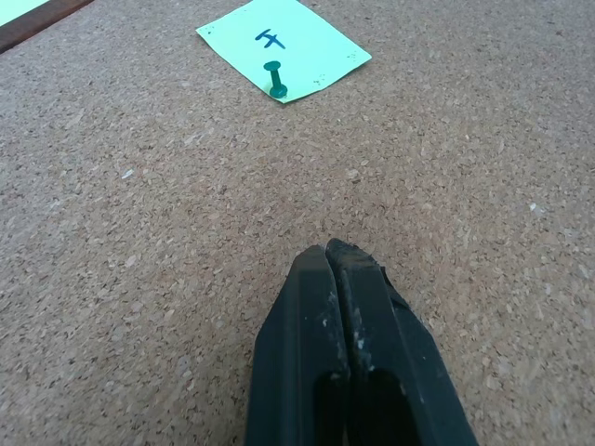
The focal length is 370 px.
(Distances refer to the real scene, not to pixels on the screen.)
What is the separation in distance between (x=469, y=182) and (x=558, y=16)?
0.437ft

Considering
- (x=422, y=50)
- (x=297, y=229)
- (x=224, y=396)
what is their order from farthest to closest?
(x=422, y=50) > (x=297, y=229) > (x=224, y=396)

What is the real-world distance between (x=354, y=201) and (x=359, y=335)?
0.212 ft

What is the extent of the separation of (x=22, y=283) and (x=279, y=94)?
110mm

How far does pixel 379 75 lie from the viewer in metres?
0.157

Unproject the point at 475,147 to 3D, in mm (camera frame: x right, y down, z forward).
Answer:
(65, -29, 131)

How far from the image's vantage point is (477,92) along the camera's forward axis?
149mm

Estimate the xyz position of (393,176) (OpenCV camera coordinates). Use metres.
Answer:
(0.033, -0.017, 0.125)

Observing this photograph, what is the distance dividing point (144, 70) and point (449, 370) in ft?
0.549

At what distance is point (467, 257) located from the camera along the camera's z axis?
106 millimetres

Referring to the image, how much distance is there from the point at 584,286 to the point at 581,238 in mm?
17

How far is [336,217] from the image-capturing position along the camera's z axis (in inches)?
4.54

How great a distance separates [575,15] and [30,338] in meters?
0.266

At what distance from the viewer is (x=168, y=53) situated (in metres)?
0.172

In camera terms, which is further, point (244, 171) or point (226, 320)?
point (244, 171)

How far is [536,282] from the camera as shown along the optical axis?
10.2 cm

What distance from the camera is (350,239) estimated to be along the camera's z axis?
11.1 centimetres

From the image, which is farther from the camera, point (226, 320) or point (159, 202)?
point (159, 202)

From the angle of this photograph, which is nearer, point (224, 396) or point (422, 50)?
point (224, 396)

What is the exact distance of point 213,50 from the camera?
17.2 cm

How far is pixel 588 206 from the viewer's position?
0.381 ft

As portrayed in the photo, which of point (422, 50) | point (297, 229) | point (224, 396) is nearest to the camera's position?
point (224, 396)

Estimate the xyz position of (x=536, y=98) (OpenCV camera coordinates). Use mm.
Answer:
(98, -53, 147)
